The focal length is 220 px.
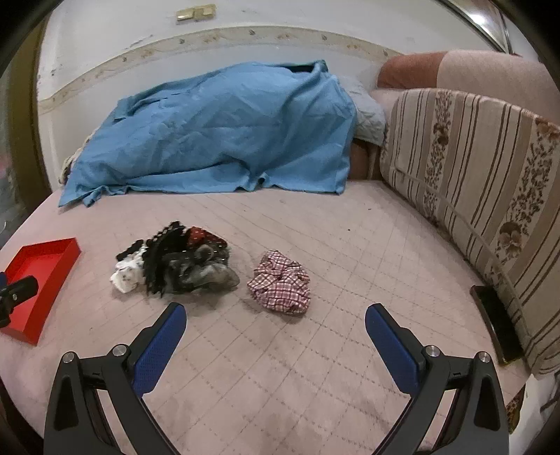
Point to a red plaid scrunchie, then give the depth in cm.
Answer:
[280, 284], 24.2 cm

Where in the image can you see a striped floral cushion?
(473, 182)

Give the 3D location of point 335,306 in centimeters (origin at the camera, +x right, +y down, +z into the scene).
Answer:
(7.4, 8.1, 25.1)

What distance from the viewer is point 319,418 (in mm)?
142

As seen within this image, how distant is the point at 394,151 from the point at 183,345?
662 mm

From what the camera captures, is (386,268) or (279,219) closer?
(386,268)

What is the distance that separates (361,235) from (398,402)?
0.293 m

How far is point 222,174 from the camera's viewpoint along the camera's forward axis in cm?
55.2

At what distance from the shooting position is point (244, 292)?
10.70 inches

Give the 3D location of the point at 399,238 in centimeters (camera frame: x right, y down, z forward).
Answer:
(24.2, -0.6, 37.4)

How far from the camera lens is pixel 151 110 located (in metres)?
0.564

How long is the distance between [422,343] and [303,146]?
21.23 inches

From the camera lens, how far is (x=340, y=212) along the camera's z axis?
44.3cm

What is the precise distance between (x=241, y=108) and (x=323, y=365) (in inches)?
22.54

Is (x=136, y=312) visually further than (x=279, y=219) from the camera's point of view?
No

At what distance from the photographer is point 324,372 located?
0.595 feet

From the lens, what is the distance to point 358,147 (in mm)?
604

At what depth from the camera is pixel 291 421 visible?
14.1 centimetres
